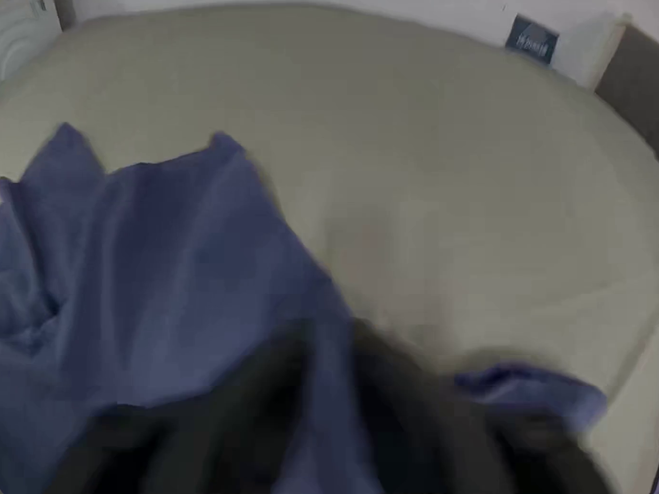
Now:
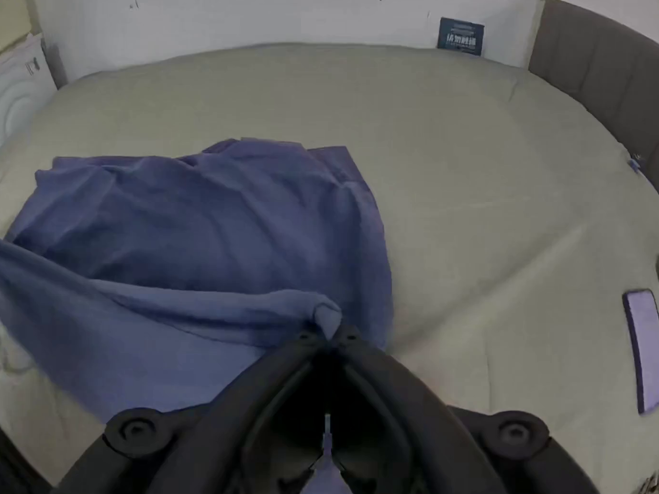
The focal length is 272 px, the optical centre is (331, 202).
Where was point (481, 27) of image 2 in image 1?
[556, 36]
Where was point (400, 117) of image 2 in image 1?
[501, 137]
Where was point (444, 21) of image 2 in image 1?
[519, 20]
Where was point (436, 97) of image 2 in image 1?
[530, 114]
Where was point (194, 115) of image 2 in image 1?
[209, 79]
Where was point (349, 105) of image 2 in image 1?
[434, 103]
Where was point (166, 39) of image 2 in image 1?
out of view
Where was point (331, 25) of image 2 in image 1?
out of view
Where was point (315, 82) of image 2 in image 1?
[381, 60]
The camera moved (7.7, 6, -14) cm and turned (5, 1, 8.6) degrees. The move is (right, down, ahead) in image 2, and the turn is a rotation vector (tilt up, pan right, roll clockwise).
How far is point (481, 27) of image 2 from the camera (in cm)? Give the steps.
Same point in image 1: (556, 36)
Lens distortion: too large to triangulate
Depth ≈ 76.7 cm
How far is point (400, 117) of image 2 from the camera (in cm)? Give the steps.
Same point in image 1: (501, 137)
Lens distortion: too large to triangulate
Depth ≈ 44.5 cm
